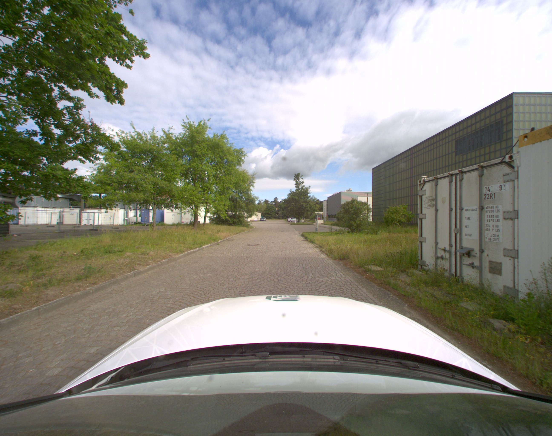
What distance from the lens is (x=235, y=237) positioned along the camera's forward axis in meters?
17.1

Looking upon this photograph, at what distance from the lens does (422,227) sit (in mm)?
5693

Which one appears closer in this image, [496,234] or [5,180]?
[496,234]

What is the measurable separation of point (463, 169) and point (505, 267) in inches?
79.7

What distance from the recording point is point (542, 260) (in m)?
2.95

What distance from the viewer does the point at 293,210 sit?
5514 cm

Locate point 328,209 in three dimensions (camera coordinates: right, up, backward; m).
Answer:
(17.27, 2.42, -73.39)

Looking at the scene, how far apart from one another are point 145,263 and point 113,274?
4.10 feet

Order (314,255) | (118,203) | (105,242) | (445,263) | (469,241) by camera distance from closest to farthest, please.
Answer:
(469,241), (445,263), (314,255), (105,242), (118,203)

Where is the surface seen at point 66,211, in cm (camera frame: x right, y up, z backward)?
(-3794, 101, -3679)

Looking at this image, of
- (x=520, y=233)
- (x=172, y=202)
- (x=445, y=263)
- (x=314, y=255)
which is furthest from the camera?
(x=172, y=202)

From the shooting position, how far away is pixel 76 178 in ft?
13.8

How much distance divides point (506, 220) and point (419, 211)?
2.25 metres

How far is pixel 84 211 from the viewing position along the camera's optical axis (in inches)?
1485

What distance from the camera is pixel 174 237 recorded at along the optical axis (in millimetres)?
11376

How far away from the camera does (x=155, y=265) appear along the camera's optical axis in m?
6.63

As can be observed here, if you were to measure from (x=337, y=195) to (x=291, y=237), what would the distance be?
47.3 metres

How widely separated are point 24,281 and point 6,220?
133 cm

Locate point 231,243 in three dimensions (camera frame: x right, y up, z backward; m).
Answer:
(-3.06, -1.69, -13.13)

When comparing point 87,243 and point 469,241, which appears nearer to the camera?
point 469,241

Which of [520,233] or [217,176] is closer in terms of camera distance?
[520,233]

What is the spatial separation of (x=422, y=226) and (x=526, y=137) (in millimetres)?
2904

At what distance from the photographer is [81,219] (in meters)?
34.3
